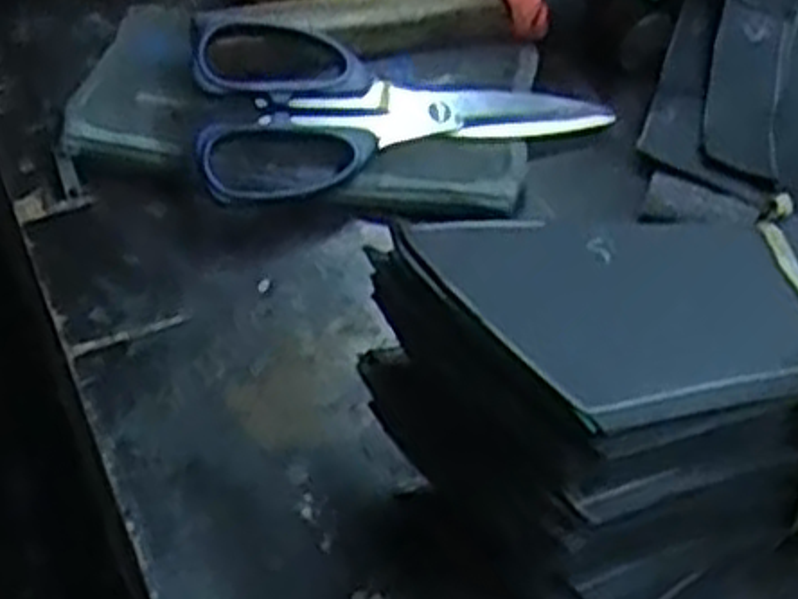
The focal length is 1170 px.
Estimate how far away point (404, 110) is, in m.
0.500
